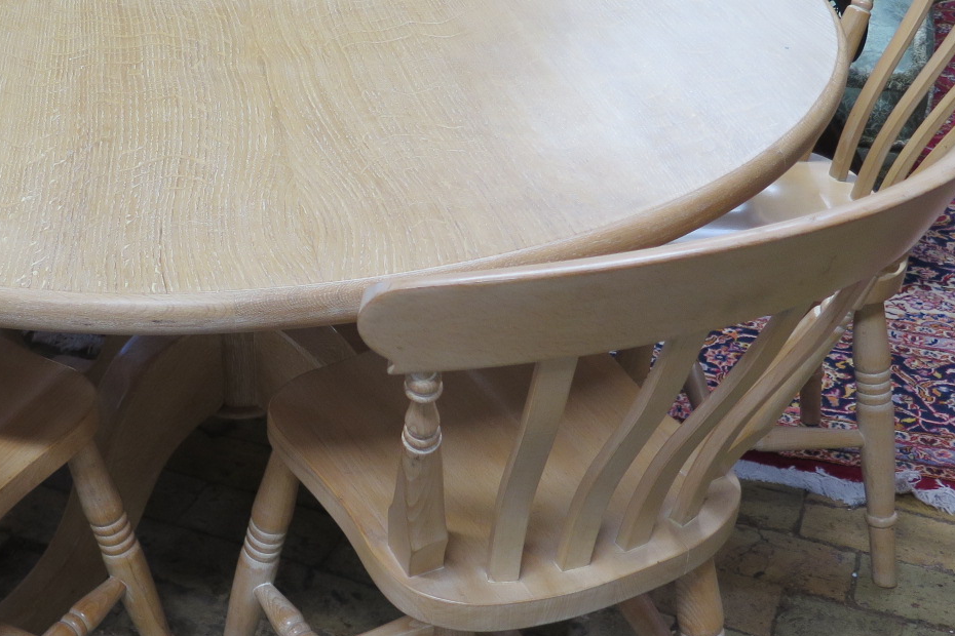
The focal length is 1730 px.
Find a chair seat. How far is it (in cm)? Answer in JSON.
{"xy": [472, 468], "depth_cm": 150.0}
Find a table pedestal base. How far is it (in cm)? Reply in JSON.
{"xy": [146, 445], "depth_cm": 199.7}
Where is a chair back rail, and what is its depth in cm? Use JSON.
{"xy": [636, 317], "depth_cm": 116.4}
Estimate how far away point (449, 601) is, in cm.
136.5
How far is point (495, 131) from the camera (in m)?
1.430
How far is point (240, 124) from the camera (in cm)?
146.1
